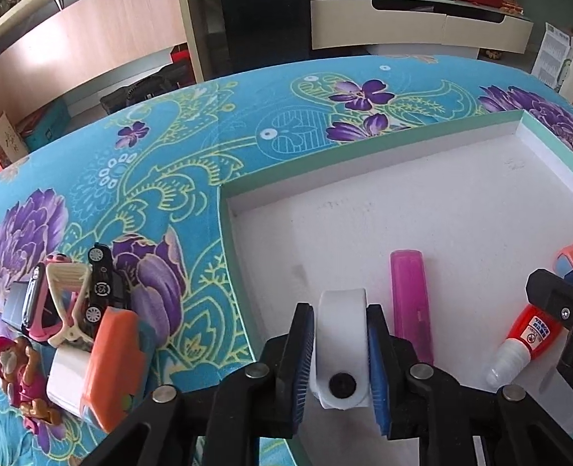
> How far are point x=499, y=264 and point x=556, y=43 from each other (mm)?
1719 mm
> checking depth order, point x=556, y=43 or point x=199, y=129 nearer the camera?
point x=199, y=129
> Could you work out the distance between point x=370, y=39 and point x=548, y=125 (mm)?
1117 mm
> Would you say point x=370, y=39 or point x=160, y=67 is farther from the camera?
point x=160, y=67
> is point x=499, y=264 nearer to camera compared to point x=245, y=139
Reply YES or NO.
YES
> Quick check: how far is point x=199, y=129 from point x=160, y=67 (mm)?
1374 mm
> How much distance separates the camera from point x=548, y=125 (mm)?
238 mm
